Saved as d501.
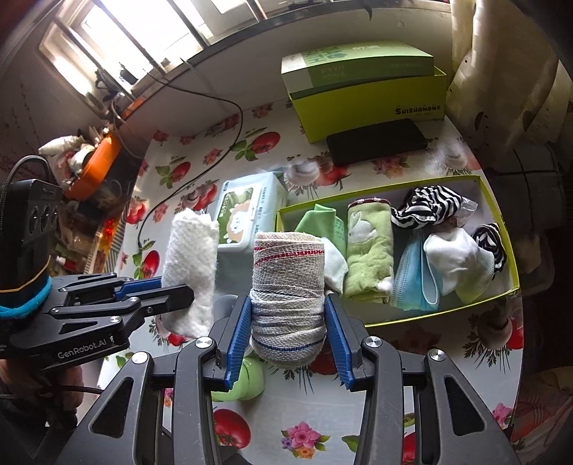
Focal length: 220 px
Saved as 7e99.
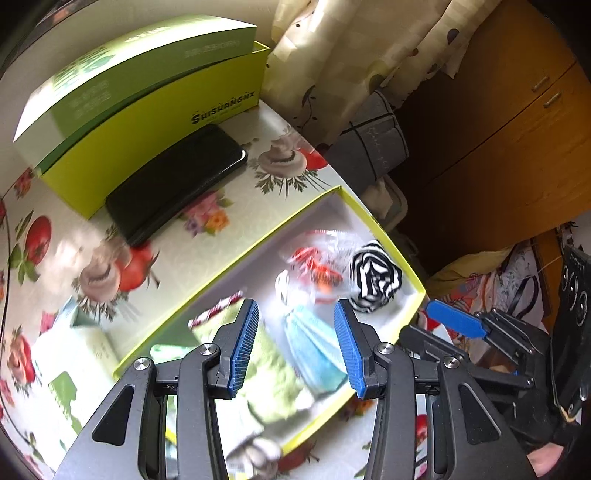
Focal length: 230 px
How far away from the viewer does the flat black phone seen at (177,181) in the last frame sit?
20.8 centimeters
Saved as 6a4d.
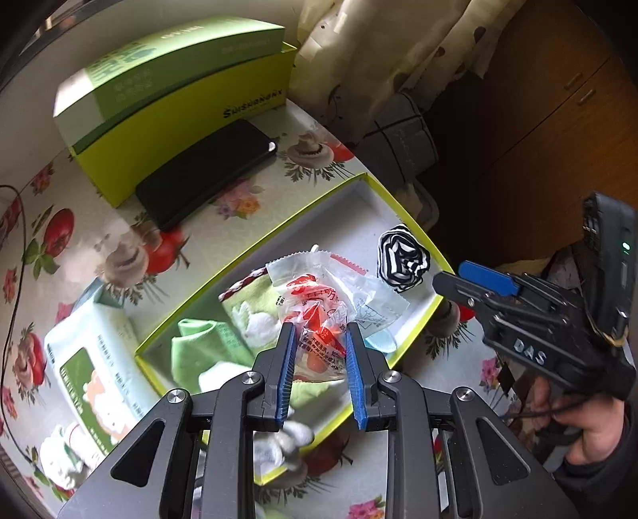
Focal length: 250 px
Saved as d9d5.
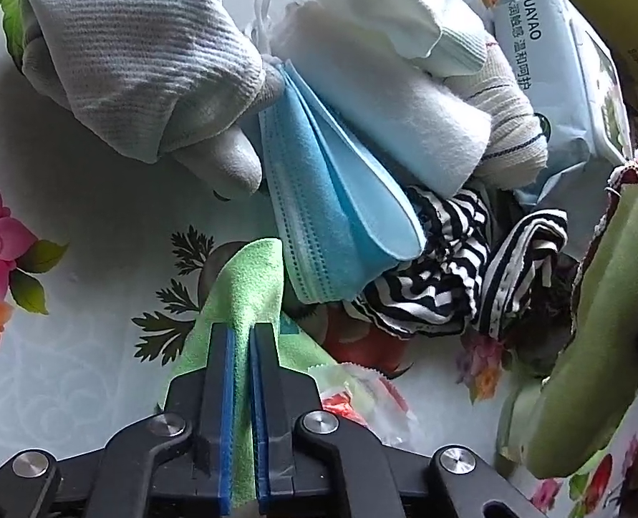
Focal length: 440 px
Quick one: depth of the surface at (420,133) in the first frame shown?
27.8 centimeters
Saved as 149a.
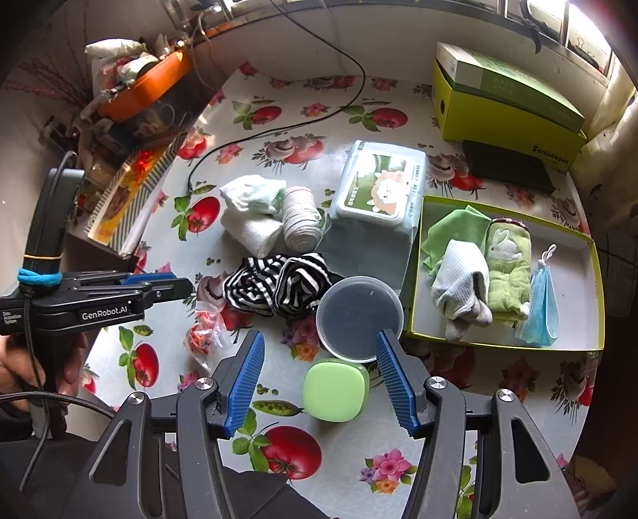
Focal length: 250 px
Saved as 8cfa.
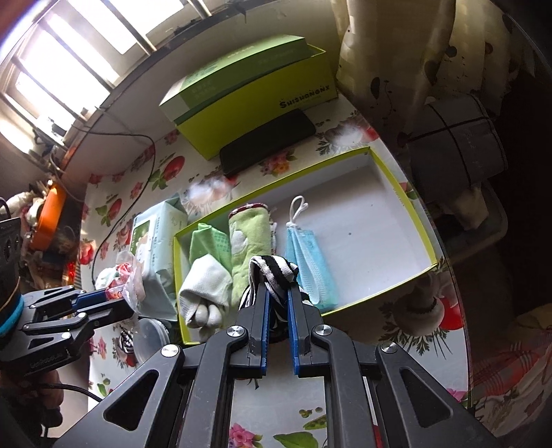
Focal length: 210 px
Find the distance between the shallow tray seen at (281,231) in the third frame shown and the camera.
21.2 centimeters
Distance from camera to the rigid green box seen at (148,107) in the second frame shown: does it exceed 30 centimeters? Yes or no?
no
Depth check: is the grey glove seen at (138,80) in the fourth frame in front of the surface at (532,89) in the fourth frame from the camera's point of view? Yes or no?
yes
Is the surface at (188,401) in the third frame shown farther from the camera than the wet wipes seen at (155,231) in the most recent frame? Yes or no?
no
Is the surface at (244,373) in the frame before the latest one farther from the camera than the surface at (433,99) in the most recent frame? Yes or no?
no
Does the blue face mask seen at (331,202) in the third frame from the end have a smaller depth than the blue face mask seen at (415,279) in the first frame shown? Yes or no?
yes
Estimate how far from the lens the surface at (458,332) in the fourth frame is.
20.6 centimeters
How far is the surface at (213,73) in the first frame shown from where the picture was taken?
38.1 centimeters
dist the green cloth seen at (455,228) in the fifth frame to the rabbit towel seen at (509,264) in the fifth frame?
7.1 centimeters
